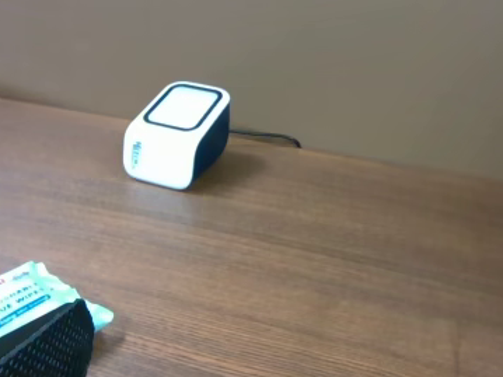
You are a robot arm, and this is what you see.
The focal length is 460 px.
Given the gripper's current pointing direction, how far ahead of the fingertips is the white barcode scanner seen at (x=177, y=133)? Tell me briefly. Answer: Roughly 38.9 cm.
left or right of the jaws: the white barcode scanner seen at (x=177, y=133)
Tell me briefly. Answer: Hmm, left.
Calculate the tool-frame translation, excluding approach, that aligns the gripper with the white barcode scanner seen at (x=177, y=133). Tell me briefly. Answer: Shift 14.9 cm to the left and 10.9 cm down.
